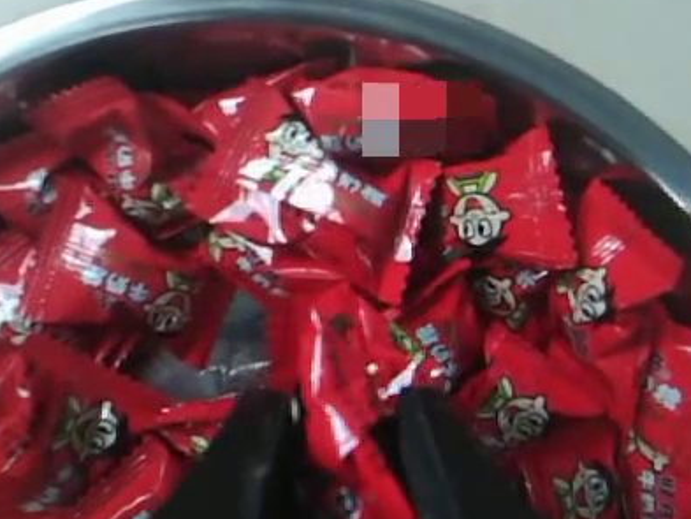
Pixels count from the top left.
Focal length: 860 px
Point (20, 109) appears at a camera distance of 17.5 cm.
The photo places point (319, 6) at a depth of 16.1 cm.
From the viewpoint of this photo, point (454, 132) is 16.8 cm away.
Comparing point (48, 164) with point (431, 493), the object at greater depth is point (48, 164).
The depth at point (443, 129) is 16.7 cm.
Point (410, 41) appears at a camera distance of 16.2 cm.
